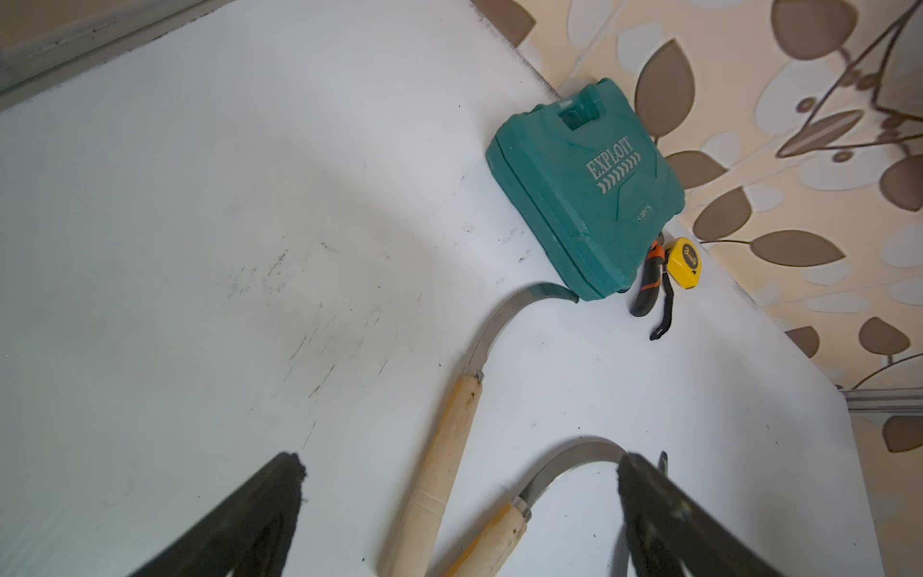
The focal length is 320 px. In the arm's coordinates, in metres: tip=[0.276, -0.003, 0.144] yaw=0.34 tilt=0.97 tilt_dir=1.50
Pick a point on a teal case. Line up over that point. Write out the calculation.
Teal case: at (584, 175)
Going straight down, the gripper lands at: (350, 448)
Gap right in the image ≈ 0.187 m
Gap up in the image ≈ 0.232 m
Image right, in the arm's axes = (cos(yaw), sin(yaw)) = (cos(0.34), sin(0.34)) = (0.943, 0.333)
Image up, in the arm's axes = (-sin(yaw), cos(yaw)) = (-0.333, 0.943)
Move = gap right × image right + gap up × image up = 0.187 × (0.943, 0.333) + 0.232 × (-0.333, 0.943) = (0.099, 0.281) m
Goal = tip + move = (0.276, -0.003) + (0.099, 0.281) = (0.375, 0.278) m
Length of the move = √(0.099² + 0.281²) = 0.298 m
Lined up before the move (within 0.02 m)? 0.298 ≥ 0.02, so no
